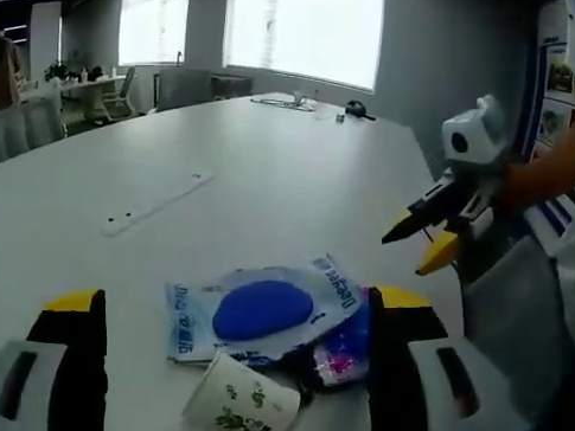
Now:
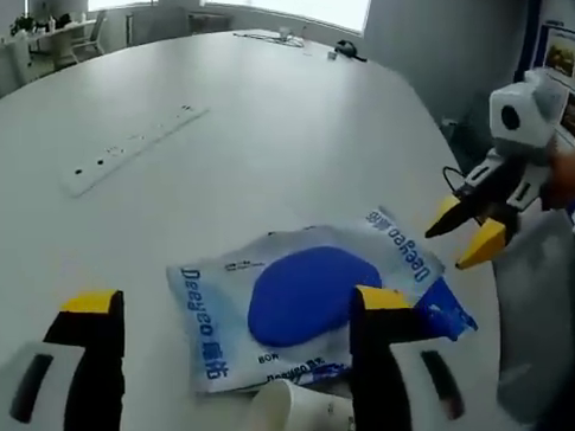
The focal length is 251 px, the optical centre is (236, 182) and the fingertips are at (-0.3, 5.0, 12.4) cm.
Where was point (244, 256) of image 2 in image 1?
[218, 283]
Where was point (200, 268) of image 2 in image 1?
[188, 287]
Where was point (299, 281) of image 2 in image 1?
[251, 300]
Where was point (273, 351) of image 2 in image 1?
[225, 341]
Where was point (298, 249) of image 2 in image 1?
[256, 280]
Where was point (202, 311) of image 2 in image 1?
[183, 312]
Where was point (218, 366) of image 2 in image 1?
[187, 346]
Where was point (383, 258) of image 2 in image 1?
[319, 290]
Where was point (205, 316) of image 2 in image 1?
[185, 315]
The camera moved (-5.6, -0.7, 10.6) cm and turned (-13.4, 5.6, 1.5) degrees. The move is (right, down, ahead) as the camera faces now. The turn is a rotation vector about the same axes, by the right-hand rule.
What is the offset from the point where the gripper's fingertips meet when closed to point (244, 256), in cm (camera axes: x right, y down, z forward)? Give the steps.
Same point in image 1: (218, 283)
Lens distortion: small
Without the rotation = (218, 283) rotated by (13.4, -5.6, -1.5) degrees = (197, 221)
Disparity in x = 197 - 244 = -47 px
Pixels from centre = 197 - 236 = -39 px
Depth = (focal length · move right - pixels from centre · move ahead) / disparity = (251 · (-5.6) - (-39) · 10.6) / (-47) = (-1405.6 - (-413.4)) / (-47) = -992.2 / (-47) = 21.1 cm
Right of the camera ≈ 0.7 cm
Down from the camera ≈ 6.4 cm
Offset = (right, down, depth) - fingertips = (0.7, 6.4, 21.1) - (-0.3, 5.0, 12.4) = (1.0, 1.4, 8.7) cm
Between the fingers? no
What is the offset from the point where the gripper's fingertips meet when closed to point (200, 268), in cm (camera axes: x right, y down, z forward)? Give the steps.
Same point in image 1: (188, 287)
Lens distortion: too large to triangulate
Estimated depth ≈ 19.3 cm
Right of the camera ≈ -2.9 cm
Down from the camera ≈ 6.9 cm
Offset = (right, down, depth) - fingertips = (-2.9, 6.9, 19.3) - (-0.3, 5.0, 12.4) = (-2.6, 1.9, 6.9) cm
Between the fingers? no
